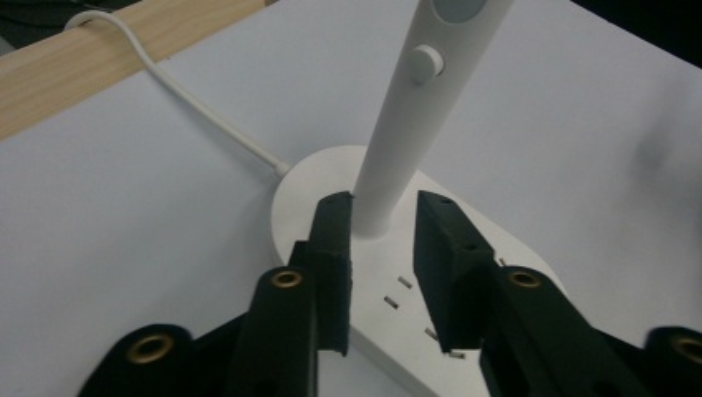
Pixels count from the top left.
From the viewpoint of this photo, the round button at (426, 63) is 3.7 inches away.
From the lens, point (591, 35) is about 14.8 inches away.
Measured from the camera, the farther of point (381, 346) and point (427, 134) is point (381, 346).
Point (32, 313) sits 6.9 inches from the camera.
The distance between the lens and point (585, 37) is 14.7 inches.
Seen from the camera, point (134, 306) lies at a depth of 7.2 inches.
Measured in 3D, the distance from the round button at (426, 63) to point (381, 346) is 4.9 inches.
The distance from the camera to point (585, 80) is 13.3 inches.
